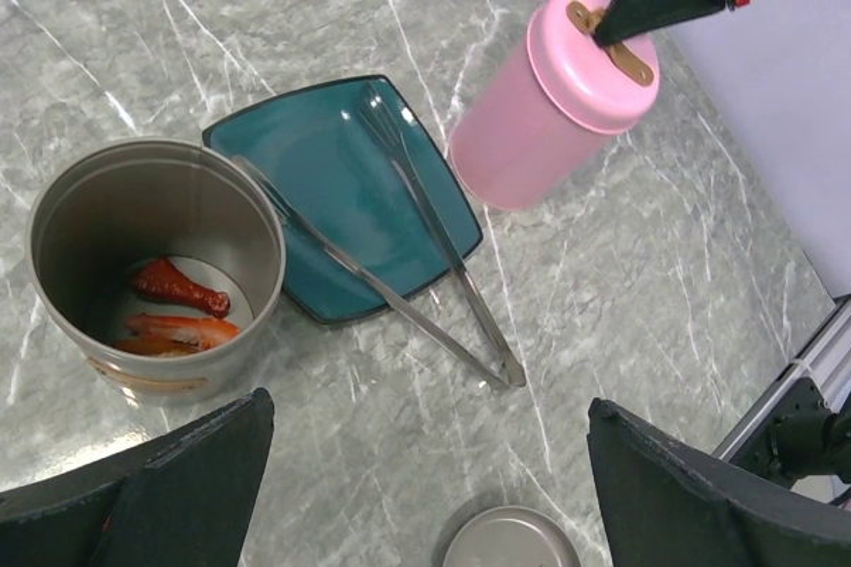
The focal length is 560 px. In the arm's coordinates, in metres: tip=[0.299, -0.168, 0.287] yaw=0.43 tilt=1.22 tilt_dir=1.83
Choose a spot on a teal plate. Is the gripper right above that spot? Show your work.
Teal plate: at (306, 137)
Where the gripper would land: (281, 471)
Offset right in the image ≈ -0.010 m, after correcting for the viewing angle (in raw pixels, the point is right of the landing spot)
Offset up in the image ≈ 0.256 m
Image right, in the arm's axes = (cos(yaw), sin(yaw)) = (cos(0.43), sin(0.43)) = (0.909, 0.417)
Image up, in the arm's axes = (-sin(yaw), cos(yaw)) = (-0.417, 0.909)
Move = offset right · image right + offset up · image up = -0.010 · (0.909, 0.417) + 0.256 · (-0.417, 0.909) = (-0.116, 0.229) m
New position = tip + move = (0.299, -0.168) + (-0.116, 0.229) = (0.183, 0.061) m
Distance to move = √((-0.116)² + 0.229²) = 0.257 m
Lined up (within 0.02 m)? 0.257 ≥ 0.02, so no
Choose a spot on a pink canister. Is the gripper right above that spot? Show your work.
Pink canister: at (557, 99)
Where the gripper would land: (281, 471)
Offset right in the image ≈ 0.142 m
Offset up in the image ≈ 0.252 m
Image right, in the arm's axes = (cos(yaw), sin(yaw)) = (cos(0.43), sin(0.43)) = (0.909, 0.417)
Image up, in the arm's axes = (-sin(yaw), cos(yaw)) = (-0.417, 0.909)
Move = offset right · image right + offset up · image up = 0.142 · (0.909, 0.417) + 0.252 · (-0.417, 0.909) = (0.024, 0.288) m
New position = tip + move = (0.299, -0.168) + (0.024, 0.288) = (0.323, 0.120) m
Distance to move = √(0.024² + 0.288²) = 0.289 m
Lined up (within 0.02 m)? 0.289 ≥ 0.02, so no
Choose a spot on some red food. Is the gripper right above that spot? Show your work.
Red food: at (159, 282)
Where the gripper would land: (281, 471)
Offset right in the image ≈ -0.093 m
Offset up in the image ≈ 0.115 m
Image right, in the arm's axes = (cos(yaw), sin(yaw)) = (cos(0.43), sin(0.43)) = (0.909, 0.417)
Image up, in the arm's axes = (-sin(yaw), cos(yaw)) = (-0.417, 0.909)
Move = offset right · image right + offset up · image up = -0.093 · (0.909, 0.417) + 0.115 · (-0.417, 0.909) = (-0.132, 0.066) m
New position = tip + move = (0.299, -0.168) + (-0.132, 0.066) = (0.167, -0.102) m
Distance to move = √((-0.132)² + 0.066²) = 0.148 m
Lined up (within 0.02 m)? 0.148 ≥ 0.02, so no
